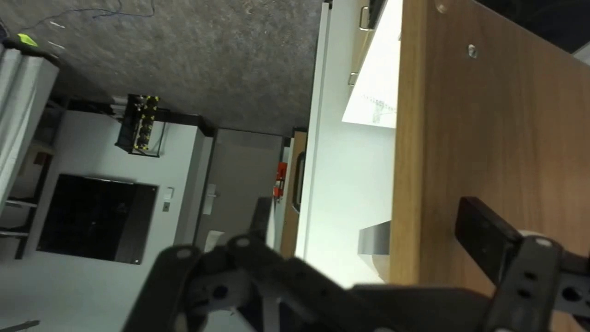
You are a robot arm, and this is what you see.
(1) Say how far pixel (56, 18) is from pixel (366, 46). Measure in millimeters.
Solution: It's about 2726 mm.
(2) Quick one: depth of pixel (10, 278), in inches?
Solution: The depth is 156.8 in.
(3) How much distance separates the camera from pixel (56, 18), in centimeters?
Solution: About 268.8 cm.
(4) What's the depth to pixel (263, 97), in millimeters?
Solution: About 3810 mm.
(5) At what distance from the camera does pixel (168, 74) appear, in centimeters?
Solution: Its depth is about 346.1 cm.
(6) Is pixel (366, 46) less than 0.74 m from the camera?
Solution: Nope
